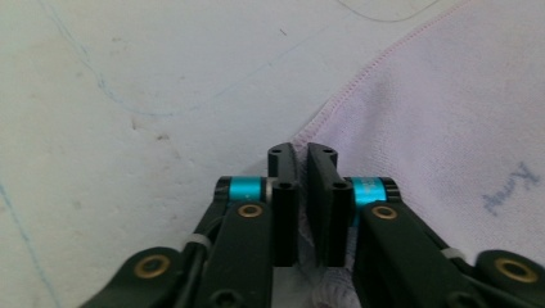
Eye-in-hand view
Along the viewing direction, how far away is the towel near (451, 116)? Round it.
11 centimeters
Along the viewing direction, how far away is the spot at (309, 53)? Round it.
14 centimeters
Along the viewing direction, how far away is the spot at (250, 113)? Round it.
13 centimeters
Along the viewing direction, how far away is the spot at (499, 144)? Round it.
11 centimeters
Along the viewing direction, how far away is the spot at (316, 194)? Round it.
8 centimeters
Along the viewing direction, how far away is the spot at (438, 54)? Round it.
14 centimeters
